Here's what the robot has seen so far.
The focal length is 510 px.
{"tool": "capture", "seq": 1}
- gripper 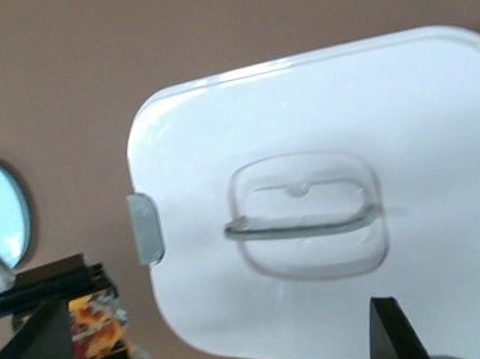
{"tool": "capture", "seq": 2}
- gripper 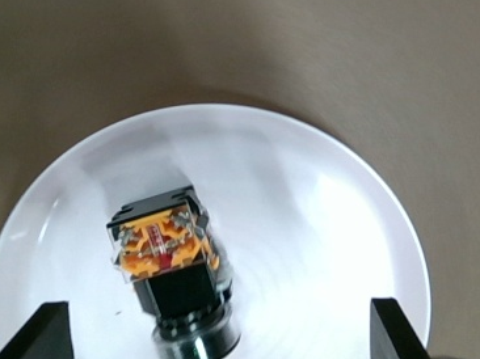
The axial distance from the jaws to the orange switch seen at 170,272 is 3.2 cm.
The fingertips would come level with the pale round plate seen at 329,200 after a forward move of 5.6 cm.
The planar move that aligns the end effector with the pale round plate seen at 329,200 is 4.4 cm right and 2.0 cm up.
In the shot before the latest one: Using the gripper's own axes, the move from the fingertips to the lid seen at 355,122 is 8.5 cm right, 3.8 cm up and 20.0 cm forward.
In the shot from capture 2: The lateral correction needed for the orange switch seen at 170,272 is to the left.
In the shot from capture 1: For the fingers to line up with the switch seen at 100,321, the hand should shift 6.2 cm left.
